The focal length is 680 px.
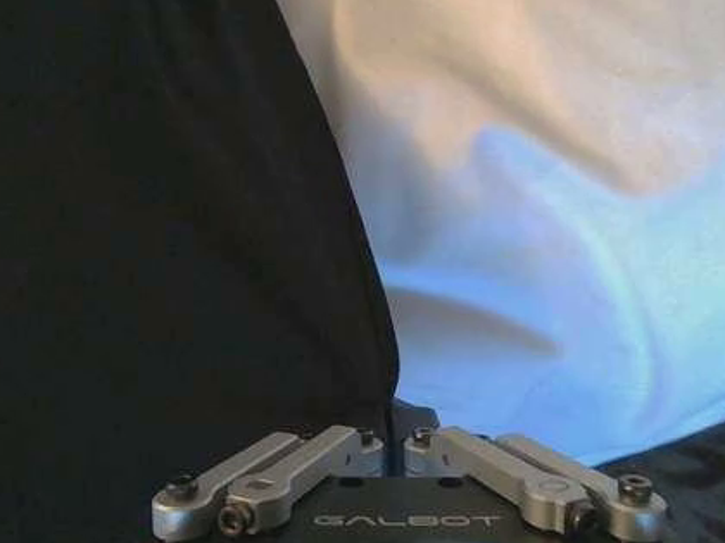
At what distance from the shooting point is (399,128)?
28.1cm

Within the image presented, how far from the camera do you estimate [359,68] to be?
0.950ft

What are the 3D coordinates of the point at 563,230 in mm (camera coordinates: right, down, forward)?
(85, -18, 289)

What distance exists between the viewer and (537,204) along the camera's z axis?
0.947ft

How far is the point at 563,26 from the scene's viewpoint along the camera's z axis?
0.887ft

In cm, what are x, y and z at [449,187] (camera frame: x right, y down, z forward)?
(3.8, -3.7, 29.3)

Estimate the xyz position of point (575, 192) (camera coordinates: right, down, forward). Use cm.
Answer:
(9.0, -3.4, 28.7)

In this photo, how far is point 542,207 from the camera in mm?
289

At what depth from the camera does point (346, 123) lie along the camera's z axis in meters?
0.31

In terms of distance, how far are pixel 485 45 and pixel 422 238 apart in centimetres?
8.6

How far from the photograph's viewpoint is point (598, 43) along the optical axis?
0.27 metres

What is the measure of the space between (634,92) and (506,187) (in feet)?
0.22

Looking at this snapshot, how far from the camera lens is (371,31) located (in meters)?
0.29

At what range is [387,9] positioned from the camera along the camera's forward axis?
0.961 ft
